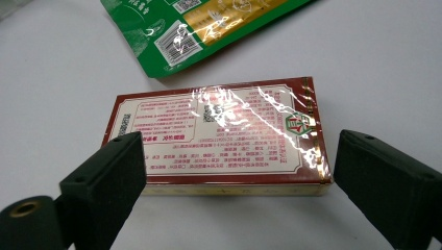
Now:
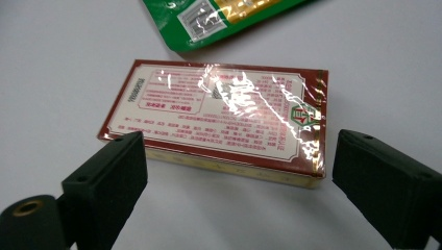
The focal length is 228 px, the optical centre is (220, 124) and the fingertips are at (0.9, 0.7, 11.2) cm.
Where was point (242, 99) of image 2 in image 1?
[234, 118]
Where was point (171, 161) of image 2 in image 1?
[172, 194]
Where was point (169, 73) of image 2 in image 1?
[155, 104]
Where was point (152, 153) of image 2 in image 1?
[152, 190]
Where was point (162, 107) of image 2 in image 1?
[154, 140]
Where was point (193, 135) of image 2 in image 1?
[192, 164]
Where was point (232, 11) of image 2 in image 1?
[208, 33]
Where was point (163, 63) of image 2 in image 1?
[147, 94]
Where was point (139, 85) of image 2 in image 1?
[126, 122]
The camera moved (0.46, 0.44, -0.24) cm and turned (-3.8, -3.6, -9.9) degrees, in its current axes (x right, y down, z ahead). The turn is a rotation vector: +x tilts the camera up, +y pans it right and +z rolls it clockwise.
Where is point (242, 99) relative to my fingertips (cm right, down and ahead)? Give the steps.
Same point in image 1: (234, 118)
Lens distortion: small
With the camera's turn undone = (234, 118) rotated by (3.8, 3.6, 9.9) degrees = (251, 107)
Parallax in x = 251 - 242 = 9 px, too small to triangulate
Depth: about 12.2 cm
Right of the camera = (x - centre x) * depth / focal length = (242 - 220) * 12.2 / 228 = 1.2 cm
Down from the camera = (y - centre y) * depth / focal length = (99 - 124) * 12.2 / 228 = -1.3 cm
Offset = (right, down, depth) - fingertips = (1.2, -1.3, 12.2) - (0.9, 0.7, 11.2) = (0.3, -2.0, 1.0) cm
Would the fingertips close on that exact spot? no
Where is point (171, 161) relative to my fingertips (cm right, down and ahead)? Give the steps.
Same point in image 1: (172, 194)
Lens distortion: small
With the camera's turn undone = (172, 194) rotated by (3.8, 3.6, 9.9) degrees = (178, 169)
Parallax in y = 169 - 161 = 8 px, too small to triangulate
Depth: about 13.6 cm
Right of the camera = (x - centre x) * depth / focal length = (171 - 220) * 13.6 / 228 = -2.9 cm
Down from the camera = (y - centre y) * depth / focal length = (161 - 124) * 13.6 / 228 = 2.2 cm
Offset = (right, down, depth) - fingertips = (-2.9, 2.2, 13.6) - (0.9, 0.7, 11.2) = (-3.8, 1.5, 2.4) cm
Would the fingertips close on that exact spot? no
